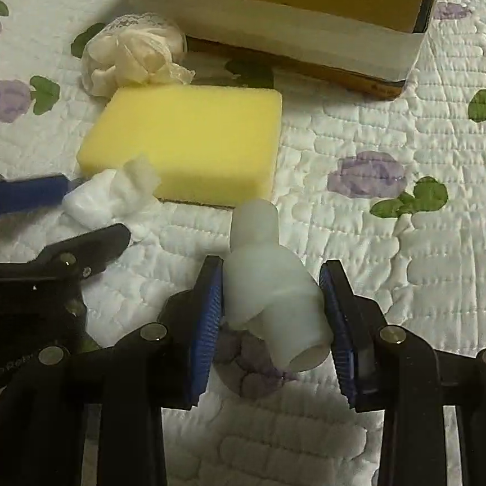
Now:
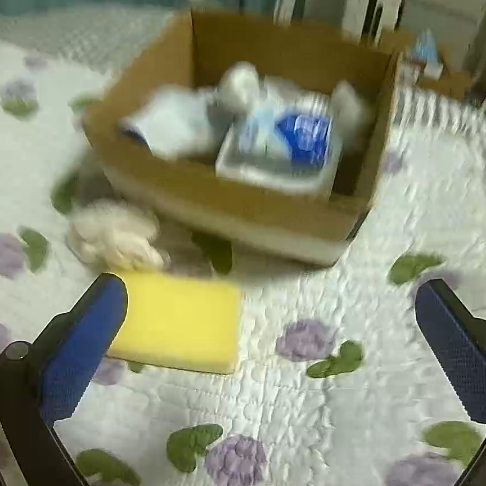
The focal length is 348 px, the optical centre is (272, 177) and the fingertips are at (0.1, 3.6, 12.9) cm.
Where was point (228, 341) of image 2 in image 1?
[259, 154]
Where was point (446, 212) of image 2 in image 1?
out of view
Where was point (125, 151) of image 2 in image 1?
out of view
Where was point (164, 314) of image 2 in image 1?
[178, 126]
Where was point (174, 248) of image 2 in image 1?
[203, 76]
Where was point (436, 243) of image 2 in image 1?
out of view
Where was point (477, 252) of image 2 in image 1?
out of view
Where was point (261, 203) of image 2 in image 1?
out of view
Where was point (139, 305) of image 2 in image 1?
[147, 117]
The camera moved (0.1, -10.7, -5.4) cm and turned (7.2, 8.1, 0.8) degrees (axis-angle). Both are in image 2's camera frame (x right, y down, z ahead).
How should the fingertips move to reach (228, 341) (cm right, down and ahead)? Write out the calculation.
Match in image 1: (259, 154)
Lens distortion: too large to triangulate
Depth ≈ 22.5 cm
Right of the camera ≈ -3.1 cm
Down from the camera ≈ 11.6 cm
Offset = (right, down, depth) - fingertips = (-3.1, 11.6, 22.5) - (0.1, 3.6, 12.9) = (-3.2, 8.0, 9.6) cm
Between the fingers? no
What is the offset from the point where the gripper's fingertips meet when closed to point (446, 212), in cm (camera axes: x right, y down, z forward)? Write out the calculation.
Match in image 1: out of view, so can't triangulate
Depth ≈ 30.0 cm
Right of the camera ≈ 16.5 cm
Down from the camera ≈ 3.4 cm
Offset = (right, down, depth) - fingertips = (16.5, 3.4, 30.0) - (0.1, 3.6, 12.9) = (16.4, -0.2, 17.1) cm
Between the fingers? no
